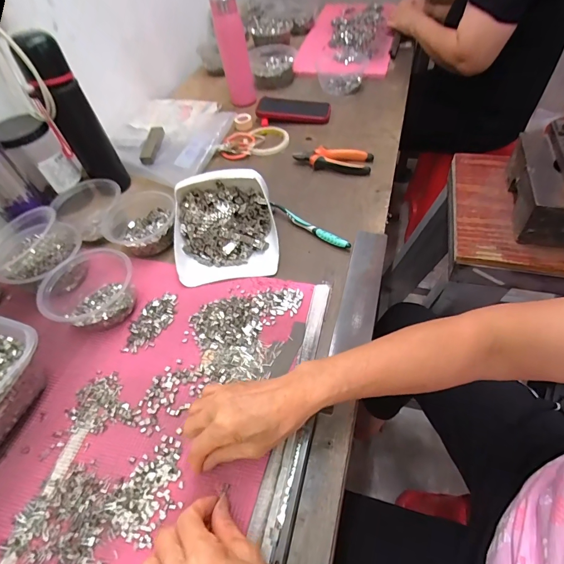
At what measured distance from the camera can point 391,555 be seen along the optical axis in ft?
1.611

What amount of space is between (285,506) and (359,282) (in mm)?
290

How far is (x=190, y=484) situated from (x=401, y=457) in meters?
0.796

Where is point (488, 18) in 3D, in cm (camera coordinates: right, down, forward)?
(48.1, -61.4, 79.4)

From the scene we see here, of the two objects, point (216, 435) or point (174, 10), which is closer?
point (216, 435)

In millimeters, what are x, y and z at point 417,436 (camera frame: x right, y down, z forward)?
(387, 440, 993)

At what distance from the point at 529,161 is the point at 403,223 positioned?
964 millimetres

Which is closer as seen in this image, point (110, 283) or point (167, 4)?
point (110, 283)

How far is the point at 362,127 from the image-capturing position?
0.785 m

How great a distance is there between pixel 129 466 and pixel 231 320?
191mm

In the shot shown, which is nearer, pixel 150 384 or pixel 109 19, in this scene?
pixel 150 384

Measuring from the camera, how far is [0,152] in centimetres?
55.9

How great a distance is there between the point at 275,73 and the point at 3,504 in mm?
969

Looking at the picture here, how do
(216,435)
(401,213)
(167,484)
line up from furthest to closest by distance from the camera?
(401,213) → (167,484) → (216,435)

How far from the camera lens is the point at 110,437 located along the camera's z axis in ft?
1.335

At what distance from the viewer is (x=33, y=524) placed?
36.4 centimetres

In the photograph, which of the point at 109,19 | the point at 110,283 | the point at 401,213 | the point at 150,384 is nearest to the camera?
the point at 150,384

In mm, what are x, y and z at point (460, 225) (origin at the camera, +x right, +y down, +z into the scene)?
(310, -99, 598)

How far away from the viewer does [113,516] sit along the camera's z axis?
35.8cm

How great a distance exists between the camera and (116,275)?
1.751 feet

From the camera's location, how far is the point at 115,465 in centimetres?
39.0

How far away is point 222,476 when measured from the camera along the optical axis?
1.212 ft

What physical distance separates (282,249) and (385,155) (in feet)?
1.045
